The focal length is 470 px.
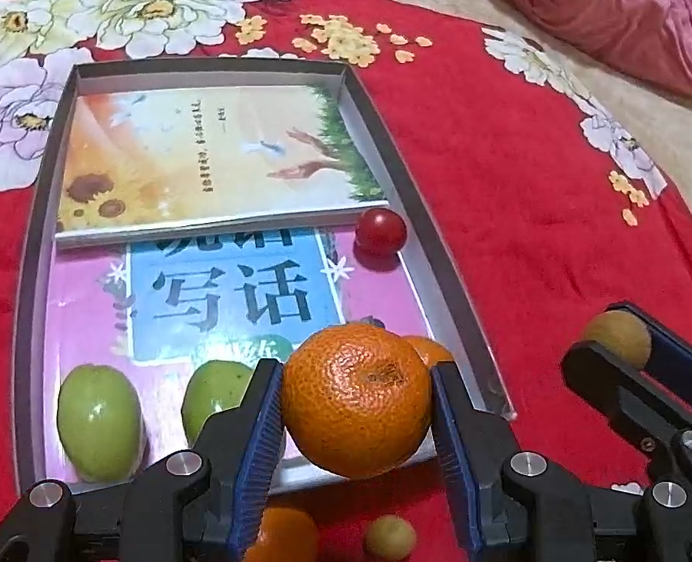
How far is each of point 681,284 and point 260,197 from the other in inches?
13.70

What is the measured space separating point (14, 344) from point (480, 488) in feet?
0.64

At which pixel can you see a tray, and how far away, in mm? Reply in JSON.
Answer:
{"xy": [28, 279], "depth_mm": 198}

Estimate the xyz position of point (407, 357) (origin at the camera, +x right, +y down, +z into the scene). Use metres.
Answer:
(0.015, 0.019, 0.113)

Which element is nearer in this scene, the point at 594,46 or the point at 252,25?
the point at 252,25

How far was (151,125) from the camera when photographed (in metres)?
0.30

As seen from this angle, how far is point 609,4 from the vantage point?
512mm

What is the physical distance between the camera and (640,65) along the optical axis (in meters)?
0.59

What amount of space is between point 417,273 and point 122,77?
0.848 ft

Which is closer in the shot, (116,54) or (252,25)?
(116,54)

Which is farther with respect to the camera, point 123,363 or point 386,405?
point 123,363

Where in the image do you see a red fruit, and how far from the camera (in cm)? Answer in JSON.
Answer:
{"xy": [380, 231], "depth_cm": 27.5}

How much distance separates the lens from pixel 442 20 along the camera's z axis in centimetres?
48.1

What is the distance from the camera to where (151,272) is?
0.24 m

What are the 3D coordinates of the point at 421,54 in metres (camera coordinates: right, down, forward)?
(0.073, -0.219, 0.420)

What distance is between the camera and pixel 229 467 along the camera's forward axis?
0.269 ft

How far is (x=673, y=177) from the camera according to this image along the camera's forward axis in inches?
17.59

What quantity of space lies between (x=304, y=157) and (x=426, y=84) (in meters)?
0.16

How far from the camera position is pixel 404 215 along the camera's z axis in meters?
0.30
